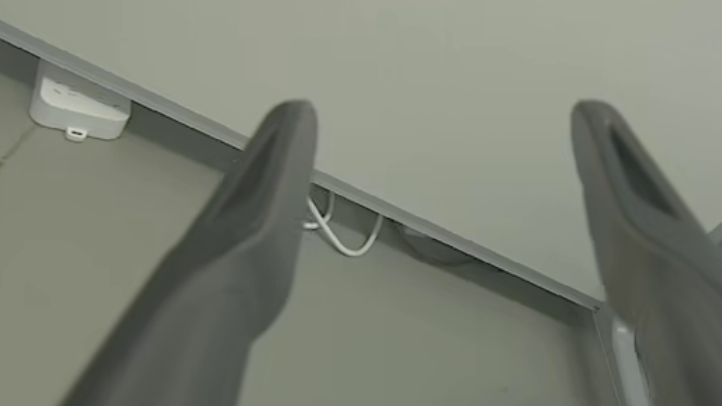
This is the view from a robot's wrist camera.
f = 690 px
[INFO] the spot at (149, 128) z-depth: 33.2 inches
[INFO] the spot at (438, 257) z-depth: 37.2 inches
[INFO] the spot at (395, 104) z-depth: 29.3 inches
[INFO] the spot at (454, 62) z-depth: 27.7 inches
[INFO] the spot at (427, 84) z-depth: 28.5 inches
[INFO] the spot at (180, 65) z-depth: 29.0 inches
